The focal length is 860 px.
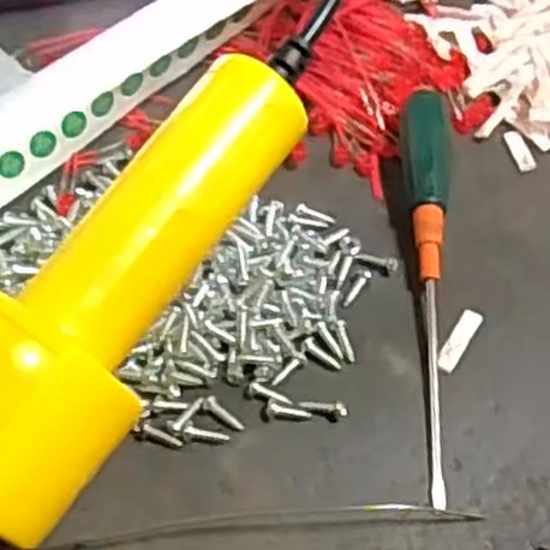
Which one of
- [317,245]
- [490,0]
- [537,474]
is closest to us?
[537,474]

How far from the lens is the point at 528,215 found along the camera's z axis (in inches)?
12.00

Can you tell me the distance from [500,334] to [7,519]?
15.9 centimetres

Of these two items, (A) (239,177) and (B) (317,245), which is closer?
(A) (239,177)

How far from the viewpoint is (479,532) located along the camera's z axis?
0.238 m

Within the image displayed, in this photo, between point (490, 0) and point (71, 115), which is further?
point (490, 0)

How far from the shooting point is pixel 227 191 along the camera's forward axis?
24.6 centimetres

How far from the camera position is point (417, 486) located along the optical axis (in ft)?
0.808

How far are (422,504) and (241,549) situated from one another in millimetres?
54

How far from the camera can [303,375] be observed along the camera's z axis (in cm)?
26.6

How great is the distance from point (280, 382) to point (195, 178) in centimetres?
6.8

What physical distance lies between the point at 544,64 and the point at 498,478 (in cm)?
16.6

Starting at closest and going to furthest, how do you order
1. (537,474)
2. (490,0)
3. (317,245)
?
(537,474) < (317,245) < (490,0)

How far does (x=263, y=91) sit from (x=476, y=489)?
0.130m

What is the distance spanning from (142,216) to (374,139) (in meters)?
0.116

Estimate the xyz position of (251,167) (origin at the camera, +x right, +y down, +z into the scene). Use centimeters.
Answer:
(-0.6, -3.0, 25.0)

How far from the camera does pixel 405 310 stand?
0.280 meters

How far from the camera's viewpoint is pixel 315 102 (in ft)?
1.073

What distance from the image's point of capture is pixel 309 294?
0.911 ft

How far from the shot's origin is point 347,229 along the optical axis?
0.296m

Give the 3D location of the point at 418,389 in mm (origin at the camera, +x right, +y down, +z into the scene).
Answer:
(44, 36, 262)

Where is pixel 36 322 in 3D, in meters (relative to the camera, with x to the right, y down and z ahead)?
(-0.058, 0.012, 0.212)
